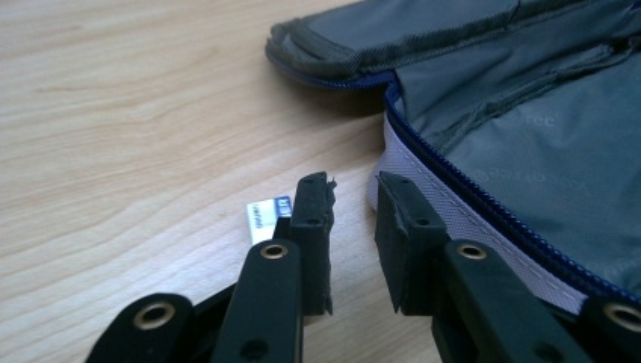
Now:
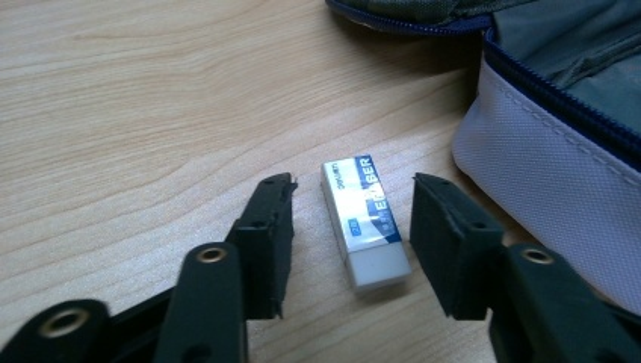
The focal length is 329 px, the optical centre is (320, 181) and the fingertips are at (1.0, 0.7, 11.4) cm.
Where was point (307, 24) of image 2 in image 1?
[251, 74]
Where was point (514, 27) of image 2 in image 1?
[415, 81]
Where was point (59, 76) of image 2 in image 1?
[19, 127]
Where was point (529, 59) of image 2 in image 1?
[437, 105]
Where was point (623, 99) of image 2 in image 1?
[522, 136]
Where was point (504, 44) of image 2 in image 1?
[408, 95]
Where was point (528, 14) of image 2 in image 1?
[427, 69]
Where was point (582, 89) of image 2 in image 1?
[486, 130]
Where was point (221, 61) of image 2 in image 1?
[170, 109]
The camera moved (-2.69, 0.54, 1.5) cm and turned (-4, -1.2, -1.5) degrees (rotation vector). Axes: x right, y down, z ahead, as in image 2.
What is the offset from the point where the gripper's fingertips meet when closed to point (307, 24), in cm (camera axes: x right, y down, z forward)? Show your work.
In image 1: (251, 74)
Lens distortion: small
With the camera's turn undone = (251, 74) rotated by (4, 1.2, 1.5) degrees = (260, 47)
Parallax in x = 260 - 307 = -47 px
Pixels from centre = 260 - 320 = -60 px
Depth = (focal length × move right - pixels from centre × move ahead) / parallax = (329 × (-2.69) - (-60) × 1.5) / (-47) = (-885.01 - (-90)) / (-47) = -795.01 / (-47) = 16.9 cm
Right of the camera = (x - centre x) × depth / focal length = (307 - 320) × 16.9 / 329 = -0.7 cm
Down from the camera = (y - centre y) × depth / focal length = (24 - 181) × 16.9 / 329 = -8.1 cm
Offset = (right, down, depth) - fingertips = (-0.7, -8.1, 16.9) - (1.0, 0.7, 11.4) = (-1.7, -8.8, 5.5) cm
Between the fingers? no
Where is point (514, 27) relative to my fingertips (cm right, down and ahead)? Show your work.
In image 1: (415, 81)
Lens distortion: small
With the camera's turn undone = (415, 81) rotated by (4, 1.2, 1.5) degrees = (428, 57)
Parallax in x = 428 - 514 = -86 px
Pixels from centre = 428 - 320 = 108 px
Depth = (focal length × move right - pixels from centre × move ahead) / parallax = (329 × (-2.69) - 108 × 1.5) / (-86) = (-885.01 - 162) / (-86) = -1047.01 / (-86) = 12.2 cm
Right of the camera = (x - centre x) × depth / focal length = (514 - 320) × 12.2 / 329 = 7.2 cm
Down from the camera = (y - centre y) × depth / focal length = (27 - 181) × 12.2 / 329 = -5.7 cm
Offset = (right, down, depth) - fingertips = (7.2, -5.7, 12.2) - (1.0, 0.7, 11.4) = (6.2, -6.4, 0.8) cm
Between the fingers? no
